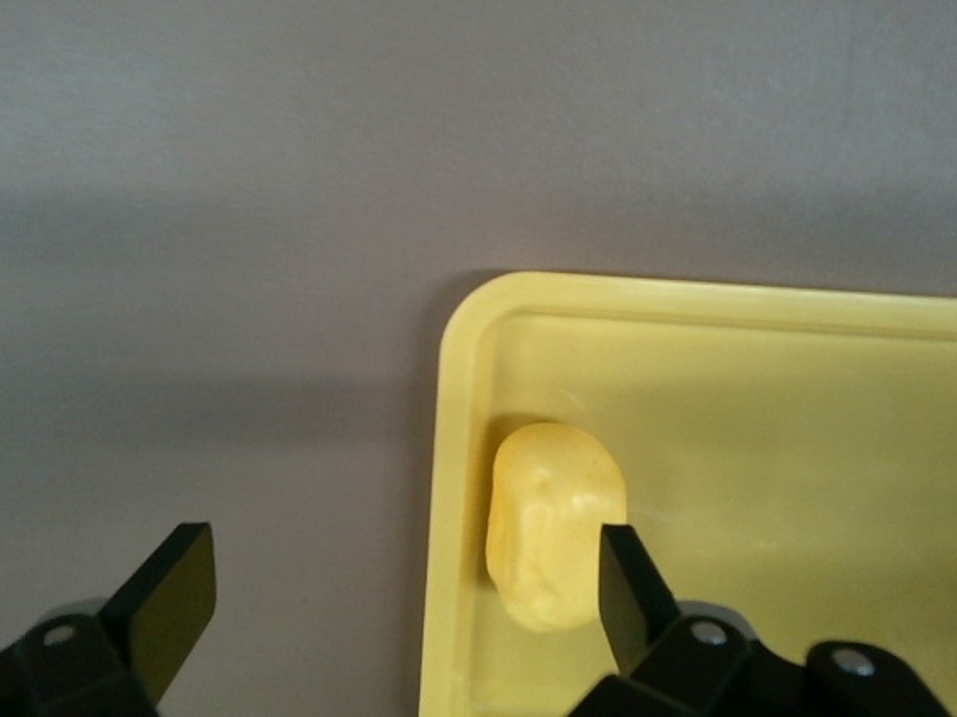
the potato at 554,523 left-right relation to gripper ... Right.
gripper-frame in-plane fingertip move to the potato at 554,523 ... Right: 53 mm, down: 29 mm.
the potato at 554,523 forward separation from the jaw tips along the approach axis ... 97 mm.
